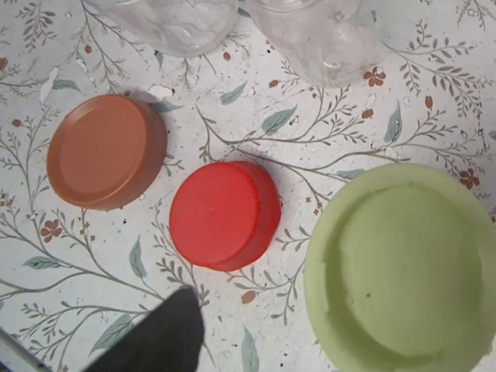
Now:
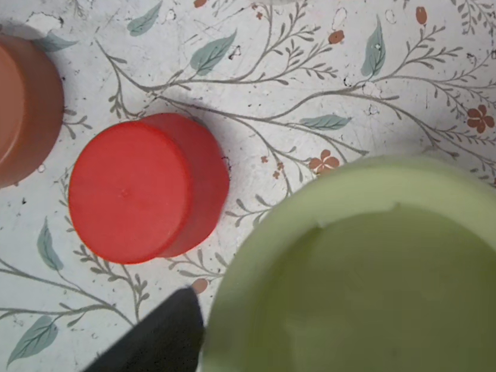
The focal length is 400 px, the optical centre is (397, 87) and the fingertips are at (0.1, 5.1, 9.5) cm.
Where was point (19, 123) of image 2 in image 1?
[138, 160]
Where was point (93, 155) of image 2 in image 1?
[190, 185]
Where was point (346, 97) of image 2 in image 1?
[371, 157]
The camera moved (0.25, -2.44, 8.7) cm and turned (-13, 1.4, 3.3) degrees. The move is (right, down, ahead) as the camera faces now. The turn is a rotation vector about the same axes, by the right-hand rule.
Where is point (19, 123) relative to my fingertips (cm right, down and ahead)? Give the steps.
Match in image 1: (138, 160)
Lens distortion: small
Corrected for the turn = (138, 160) rotated by (13, -1.4, -3.3) degrees = (131, 84)
Parallax in x = 131 − 19 = 112 px
Pixels from centre = 131 − 397 = -266 px
Depth = (focal length × move right − pixels from centre × move ahead) ÷ parallax = (400 × 0.25 − (-266) × 8.7) ÷ 112 = (100 − (-2314.2)) ÷ 112 = 2414.2 ÷ 112 = 21.6 cm
Right of the camera ≈ -20.5 cm
Down from the camera ≈ 1.8 cm
From the fingertips = (right, down, depth) − fingertips = (-20.5, 1.8, 21.6) − (0.1, 5.1, 9.5) = (-20.6, -3.3, 12.1) cm
Between the fingers? no
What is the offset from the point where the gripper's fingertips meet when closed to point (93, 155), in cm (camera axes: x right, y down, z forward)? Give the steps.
Match in image 1: (190, 185)
Lens distortion: small
Corrected for the turn = (190, 185) rotated by (13, -1.4, -3.3) degrees = (188, 105)
Parallax in x = 188 − 93 = 95 px
Pixels from centre = 188 − 397 = -209 px
Depth = (focal length × move right − pixels from centre × move ahead) ÷ parallax = (400 × 0.25 − (-209) × 8.7) ÷ 95 = (100 − (-1818.3)) ÷ 95 = 1918.3 ÷ 95 = 20.2 cm
Right of the camera ≈ -15.4 cm
Down from the camera ≈ 3.2 cm
From the fingertips = (right, down, depth) − fingertips = (-15.4, 3.2, 20.2) − (0.1, 5.1, 9.5) = (-15.5, -1.9, 10.7) cm
Between the fingers? no
